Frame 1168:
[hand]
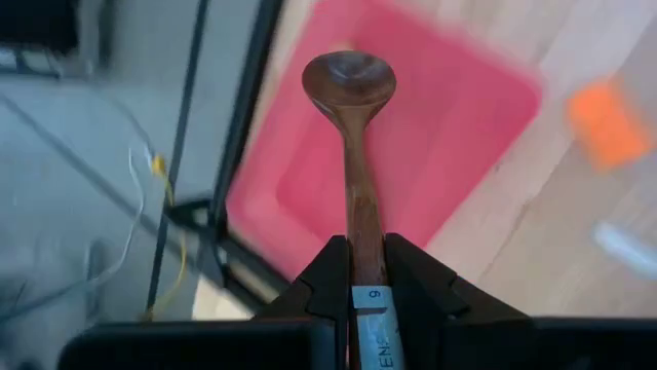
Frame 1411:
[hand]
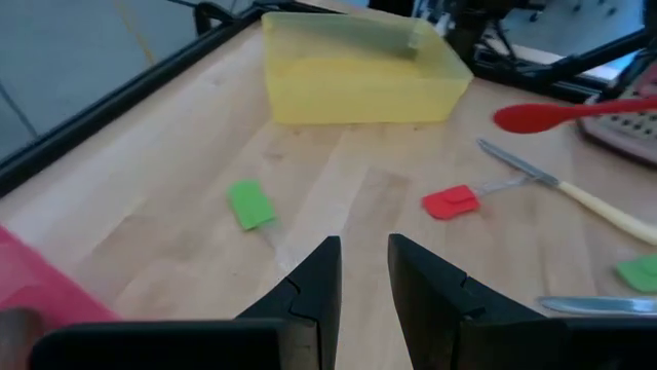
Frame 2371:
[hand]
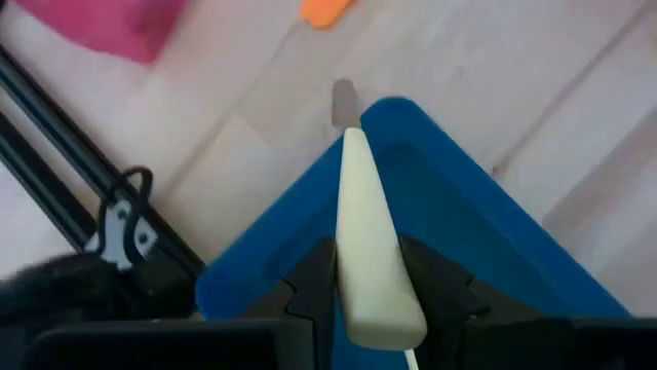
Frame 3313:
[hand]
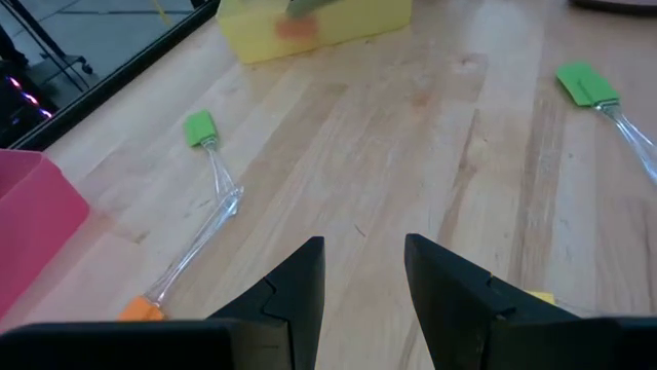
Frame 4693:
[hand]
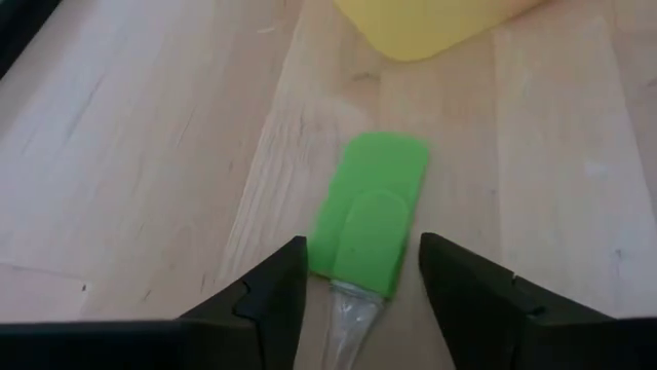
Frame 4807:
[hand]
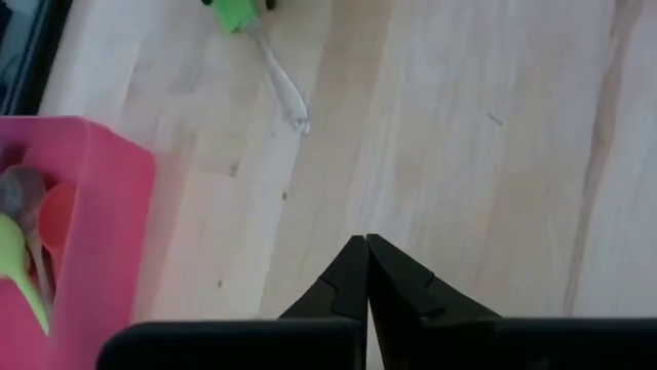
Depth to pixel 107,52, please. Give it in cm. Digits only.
33.6

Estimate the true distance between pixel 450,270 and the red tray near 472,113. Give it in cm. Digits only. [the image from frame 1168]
23.7

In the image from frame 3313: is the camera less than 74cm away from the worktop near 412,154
Yes

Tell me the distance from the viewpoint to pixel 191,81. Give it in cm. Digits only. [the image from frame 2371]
31.3

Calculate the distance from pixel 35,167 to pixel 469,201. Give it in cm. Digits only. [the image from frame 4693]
18.2

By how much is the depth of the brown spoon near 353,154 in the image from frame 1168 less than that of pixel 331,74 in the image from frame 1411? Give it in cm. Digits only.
37.2

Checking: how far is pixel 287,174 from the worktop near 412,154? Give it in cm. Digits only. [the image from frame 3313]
11.5

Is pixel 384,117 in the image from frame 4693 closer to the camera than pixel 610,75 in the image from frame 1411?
Yes

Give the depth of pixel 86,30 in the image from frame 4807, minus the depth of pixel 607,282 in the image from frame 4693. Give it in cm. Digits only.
25.5

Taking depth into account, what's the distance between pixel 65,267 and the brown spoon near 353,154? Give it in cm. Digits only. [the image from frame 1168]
294.5

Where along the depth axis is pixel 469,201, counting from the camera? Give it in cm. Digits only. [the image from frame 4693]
11.1

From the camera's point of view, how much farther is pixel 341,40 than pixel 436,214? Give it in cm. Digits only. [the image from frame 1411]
18.4

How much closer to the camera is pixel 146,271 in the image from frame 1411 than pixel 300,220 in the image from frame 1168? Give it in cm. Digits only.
12.1

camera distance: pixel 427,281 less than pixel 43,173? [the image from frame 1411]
Yes

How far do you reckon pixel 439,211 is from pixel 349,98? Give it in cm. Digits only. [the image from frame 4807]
10.6

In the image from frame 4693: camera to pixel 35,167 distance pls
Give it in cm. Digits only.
14.6

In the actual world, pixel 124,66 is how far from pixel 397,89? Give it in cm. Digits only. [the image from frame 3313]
42.9

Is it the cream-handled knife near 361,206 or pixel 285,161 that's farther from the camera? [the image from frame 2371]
pixel 285,161

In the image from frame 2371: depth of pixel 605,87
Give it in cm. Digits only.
21.6

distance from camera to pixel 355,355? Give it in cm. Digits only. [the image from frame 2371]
25.8

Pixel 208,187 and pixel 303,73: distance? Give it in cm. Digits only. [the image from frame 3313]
19.4

